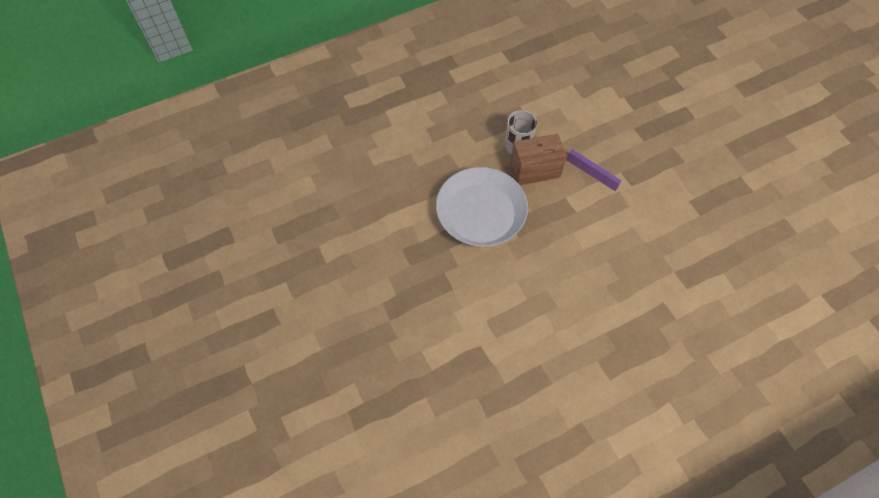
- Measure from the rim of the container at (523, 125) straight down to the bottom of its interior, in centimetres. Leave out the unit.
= 6.0
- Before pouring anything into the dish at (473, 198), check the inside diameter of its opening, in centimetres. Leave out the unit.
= 14.7
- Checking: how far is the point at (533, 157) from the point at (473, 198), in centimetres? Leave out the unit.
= 12.1
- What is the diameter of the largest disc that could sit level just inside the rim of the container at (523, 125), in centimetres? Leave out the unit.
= 4.6
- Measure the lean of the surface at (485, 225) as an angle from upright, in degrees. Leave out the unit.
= 90
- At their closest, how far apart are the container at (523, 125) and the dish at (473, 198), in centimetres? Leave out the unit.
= 5.7
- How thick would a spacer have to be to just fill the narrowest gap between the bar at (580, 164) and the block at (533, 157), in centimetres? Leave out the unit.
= 2.1
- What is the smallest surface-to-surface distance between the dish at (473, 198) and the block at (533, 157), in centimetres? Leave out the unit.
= 1.0
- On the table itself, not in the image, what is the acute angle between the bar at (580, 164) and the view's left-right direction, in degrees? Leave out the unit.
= 39
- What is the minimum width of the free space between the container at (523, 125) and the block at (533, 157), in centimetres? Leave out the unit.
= 0.9
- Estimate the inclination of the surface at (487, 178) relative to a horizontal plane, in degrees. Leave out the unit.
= 51
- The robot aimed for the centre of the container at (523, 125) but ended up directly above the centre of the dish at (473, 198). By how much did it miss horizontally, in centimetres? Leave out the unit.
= 15.6
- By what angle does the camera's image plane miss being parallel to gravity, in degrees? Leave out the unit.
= 63
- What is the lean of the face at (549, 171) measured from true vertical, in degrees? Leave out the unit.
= 0
